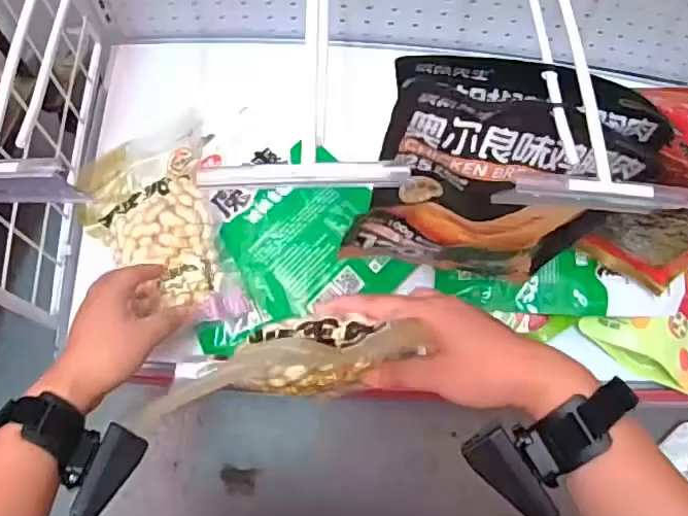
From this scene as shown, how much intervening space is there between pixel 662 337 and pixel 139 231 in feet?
1.614

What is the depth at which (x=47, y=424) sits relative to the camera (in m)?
0.345

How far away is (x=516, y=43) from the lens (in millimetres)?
631

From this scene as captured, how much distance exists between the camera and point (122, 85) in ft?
2.042

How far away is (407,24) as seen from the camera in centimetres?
62.1

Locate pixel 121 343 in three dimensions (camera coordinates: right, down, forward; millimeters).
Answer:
(-149, 57, 405)

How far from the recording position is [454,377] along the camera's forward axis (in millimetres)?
361

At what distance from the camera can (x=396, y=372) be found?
1.253 feet

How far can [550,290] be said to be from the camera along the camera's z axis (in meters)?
0.559

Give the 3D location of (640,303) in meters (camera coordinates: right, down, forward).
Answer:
(0.275, 0.039, 0.541)

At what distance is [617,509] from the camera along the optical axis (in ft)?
0.978

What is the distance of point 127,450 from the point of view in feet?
1.263

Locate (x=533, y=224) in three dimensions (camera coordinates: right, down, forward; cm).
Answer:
(11.5, -2.1, 37.3)

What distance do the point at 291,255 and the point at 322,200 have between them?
61 mm
